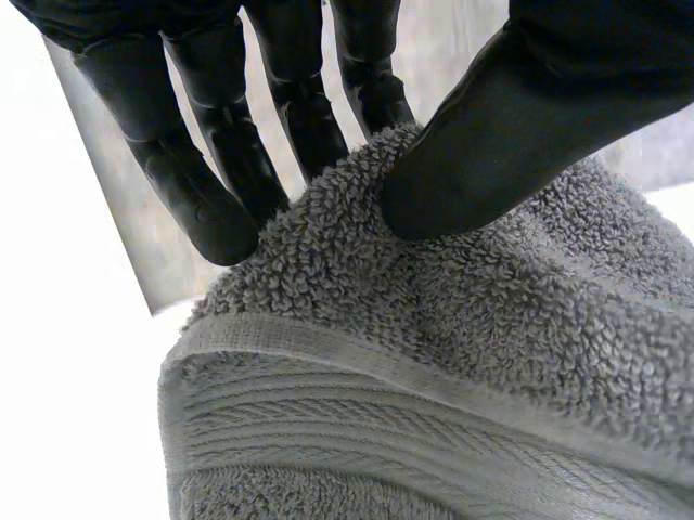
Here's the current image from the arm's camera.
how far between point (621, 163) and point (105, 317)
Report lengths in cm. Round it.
80 cm
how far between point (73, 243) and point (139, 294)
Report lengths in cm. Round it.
15 cm
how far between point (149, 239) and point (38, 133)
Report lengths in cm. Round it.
20 cm
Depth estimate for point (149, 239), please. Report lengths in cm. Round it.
66 cm
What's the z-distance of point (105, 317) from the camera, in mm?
562 mm
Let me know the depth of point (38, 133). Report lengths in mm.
526 mm
